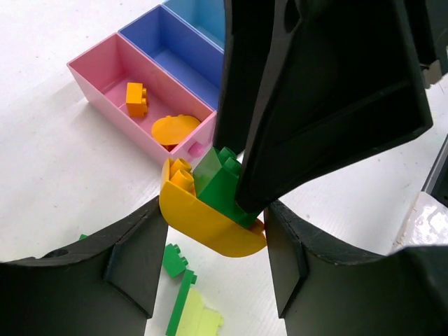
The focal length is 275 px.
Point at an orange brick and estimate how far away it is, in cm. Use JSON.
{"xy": [136, 98], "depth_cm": 34.6}
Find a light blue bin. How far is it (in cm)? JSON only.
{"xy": [199, 14], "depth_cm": 42.5}
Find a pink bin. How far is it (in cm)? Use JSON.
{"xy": [112, 112], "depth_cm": 32.3}
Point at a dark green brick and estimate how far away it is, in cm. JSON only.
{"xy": [223, 184], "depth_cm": 12.6}
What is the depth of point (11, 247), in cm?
29.8
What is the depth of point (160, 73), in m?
0.330
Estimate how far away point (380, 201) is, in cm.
38.1
